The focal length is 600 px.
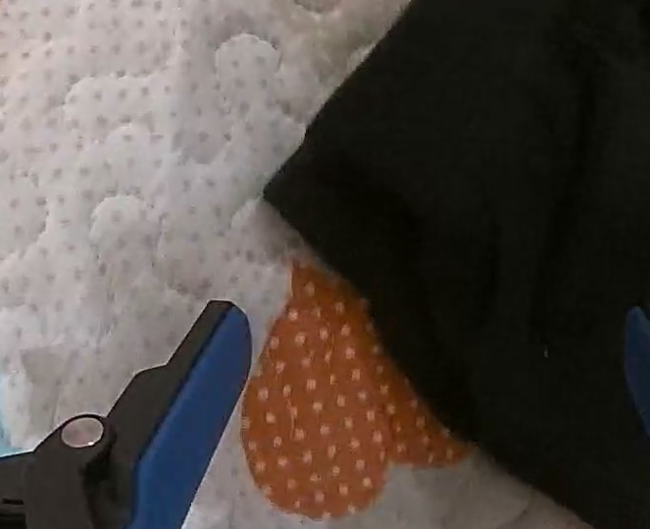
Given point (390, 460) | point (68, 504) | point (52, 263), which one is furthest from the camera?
point (390, 460)

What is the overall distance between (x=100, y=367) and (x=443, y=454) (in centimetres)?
8.2

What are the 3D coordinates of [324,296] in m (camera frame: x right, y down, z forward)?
(0.000, 0.007, 0.136)

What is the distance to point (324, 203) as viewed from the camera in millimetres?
131

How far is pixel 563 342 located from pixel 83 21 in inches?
5.40

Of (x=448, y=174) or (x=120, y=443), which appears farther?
(x=448, y=174)

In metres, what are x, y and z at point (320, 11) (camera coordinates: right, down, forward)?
(-0.002, -0.060, 0.136)

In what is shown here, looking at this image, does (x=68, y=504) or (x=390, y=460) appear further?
(x=390, y=460)

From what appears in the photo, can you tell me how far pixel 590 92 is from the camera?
0.14 meters

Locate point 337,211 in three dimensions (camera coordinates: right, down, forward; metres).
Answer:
(0.003, -0.011, 0.131)

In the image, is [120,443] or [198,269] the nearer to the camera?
[120,443]

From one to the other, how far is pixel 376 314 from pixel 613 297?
0.06 metres

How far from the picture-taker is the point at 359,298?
13.8cm

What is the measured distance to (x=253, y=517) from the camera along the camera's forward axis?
0.13 meters

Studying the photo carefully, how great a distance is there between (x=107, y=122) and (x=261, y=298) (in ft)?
0.17

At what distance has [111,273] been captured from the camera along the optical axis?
0.12 m

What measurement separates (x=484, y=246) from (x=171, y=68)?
0.08 m

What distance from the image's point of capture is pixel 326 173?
0.420 feet

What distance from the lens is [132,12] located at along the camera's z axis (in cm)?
12.3

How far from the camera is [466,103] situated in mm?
128

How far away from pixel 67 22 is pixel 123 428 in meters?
0.09

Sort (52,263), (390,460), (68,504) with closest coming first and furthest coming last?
(68,504), (52,263), (390,460)

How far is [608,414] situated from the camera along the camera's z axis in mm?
145
